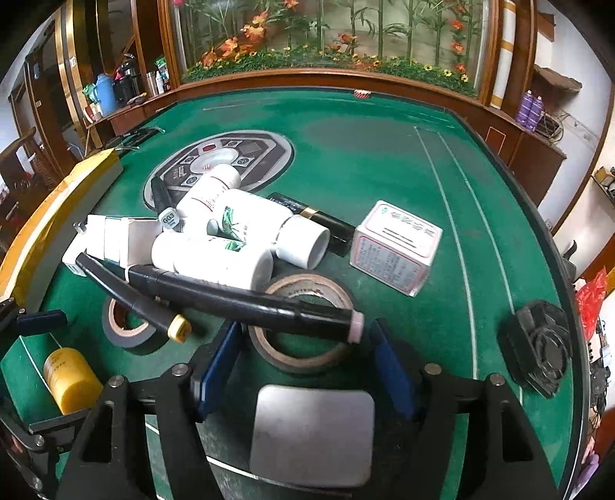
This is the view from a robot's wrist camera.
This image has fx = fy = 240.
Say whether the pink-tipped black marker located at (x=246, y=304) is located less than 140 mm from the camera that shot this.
Yes
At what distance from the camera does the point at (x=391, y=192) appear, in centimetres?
20.6 cm
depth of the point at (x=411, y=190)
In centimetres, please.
21.0 cm
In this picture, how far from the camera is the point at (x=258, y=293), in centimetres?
10.8 cm
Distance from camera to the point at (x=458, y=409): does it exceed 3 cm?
Yes
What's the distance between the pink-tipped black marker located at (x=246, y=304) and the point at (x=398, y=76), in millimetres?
1294 mm
